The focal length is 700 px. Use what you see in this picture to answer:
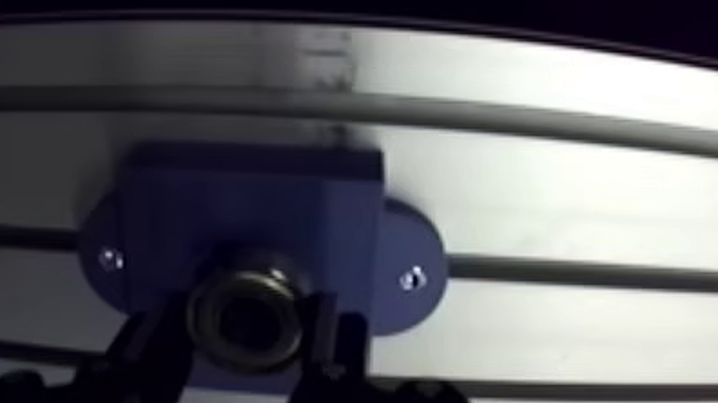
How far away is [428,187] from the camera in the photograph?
0.693ft

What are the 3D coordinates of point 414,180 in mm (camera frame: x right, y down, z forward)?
(17, -6, 211)

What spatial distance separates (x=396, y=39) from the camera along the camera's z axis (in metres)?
0.19

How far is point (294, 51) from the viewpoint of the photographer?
19.6 cm

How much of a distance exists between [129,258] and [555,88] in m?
0.14

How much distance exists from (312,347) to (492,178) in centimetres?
8.8

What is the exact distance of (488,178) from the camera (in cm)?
21.0

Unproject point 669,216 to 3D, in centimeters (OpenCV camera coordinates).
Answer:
(10.2, 0.4, 21.2)

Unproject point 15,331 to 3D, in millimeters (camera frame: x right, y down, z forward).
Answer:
(-131, 47, 237)

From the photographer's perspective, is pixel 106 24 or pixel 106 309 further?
pixel 106 309

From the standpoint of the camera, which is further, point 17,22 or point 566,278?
point 566,278

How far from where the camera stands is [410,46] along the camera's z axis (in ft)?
0.64

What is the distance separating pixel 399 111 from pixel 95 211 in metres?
0.10

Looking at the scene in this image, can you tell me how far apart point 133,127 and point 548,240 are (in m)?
0.14

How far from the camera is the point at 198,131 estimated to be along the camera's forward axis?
0.674ft

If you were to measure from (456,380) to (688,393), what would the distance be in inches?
3.76

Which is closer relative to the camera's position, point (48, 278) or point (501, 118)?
point (501, 118)

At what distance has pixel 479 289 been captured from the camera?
0.738 feet

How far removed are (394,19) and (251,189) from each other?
64 mm

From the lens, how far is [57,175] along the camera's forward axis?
0.21 meters

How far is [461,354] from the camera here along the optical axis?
235mm
